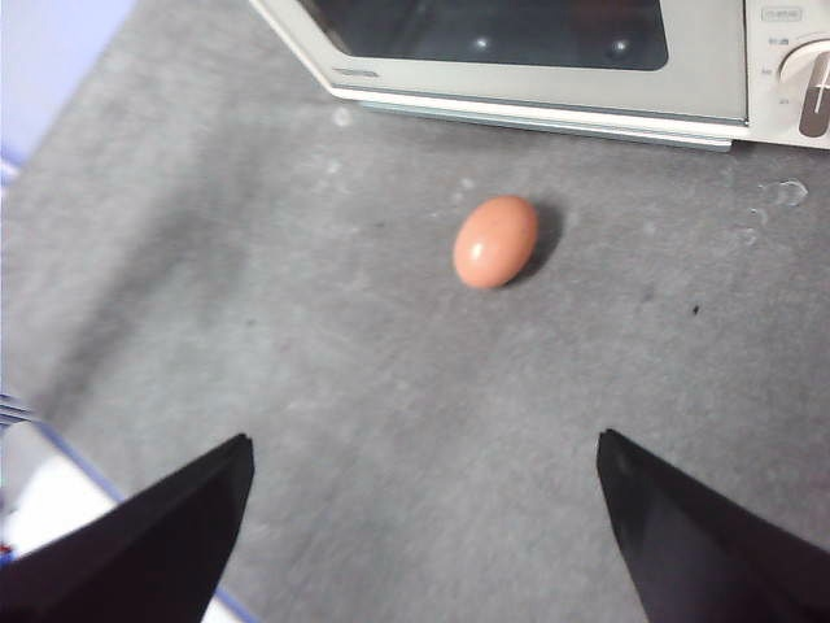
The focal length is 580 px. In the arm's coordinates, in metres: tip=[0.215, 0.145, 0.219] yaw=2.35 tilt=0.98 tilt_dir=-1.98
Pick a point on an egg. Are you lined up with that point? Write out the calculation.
Egg: pixel (497, 236)
Spot straight below the gripper: (626, 553)
Offset right in the picture ≈ -0.035 m
Offset up in the picture ≈ 0.161 m
Picture right, in the arm's axes = (cos(yaw), sin(yaw)) = (cos(2.35), sin(2.35)) = (-0.703, 0.711)
Picture up, in the arm's axes = (-sin(yaw), cos(yaw)) = (-0.711, -0.703)
Move = offset right × picture right + offset up × picture up = -0.035 × (-0.703, 0.711) + 0.161 × (-0.711, -0.703) = (-0.090, -0.138) m
Goal = tip + move = (0.215, 0.145) + (-0.090, -0.138) = (0.125, 0.007) m
Length of the move = √((-0.090)² + (-0.138)²) = 0.165 m
Lined up (within 0.02 m)? 0.165 ≥ 0.02, so no
